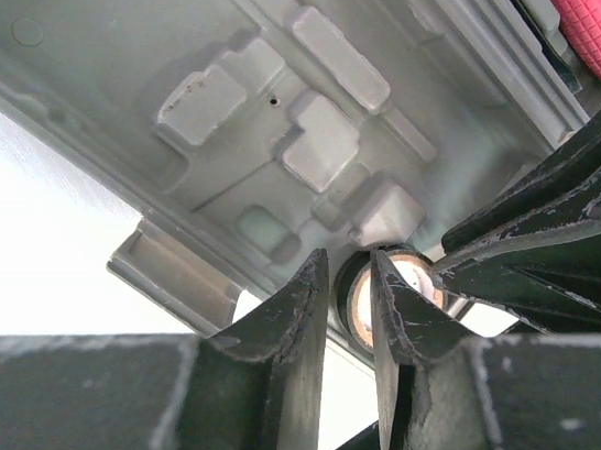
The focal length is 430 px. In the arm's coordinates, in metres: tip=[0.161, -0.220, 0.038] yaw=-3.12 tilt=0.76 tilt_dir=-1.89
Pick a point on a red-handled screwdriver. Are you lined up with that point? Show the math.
Red-handled screwdriver: pixel (599, 30)
Where the gripper would land if lowered vertically: (334, 247)
Offset right in the picture ≈ 0.108 m
Offset up in the picture ≈ 0.084 m
Picture right, in the arm's axes = (cos(yaw), sin(yaw)) = (cos(-3.12), sin(-3.12)) = (-1.000, -0.022)
Picture up, in the arm's axes = (-sin(yaw), cos(yaw)) = (0.022, -1.000)
Move = offset right × picture right + offset up × picture up = 0.108 × (-1.000, -0.022) + 0.084 × (0.022, -1.000) = (-0.106, -0.086) m
Goal = tip + move = (0.161, -0.220) + (-0.106, -0.086) = (0.055, -0.306) m
Distance to move = √((-0.106)² + (-0.086)²) = 0.136 m
Lined up (within 0.02 m)? 0.136 ≥ 0.02, so no
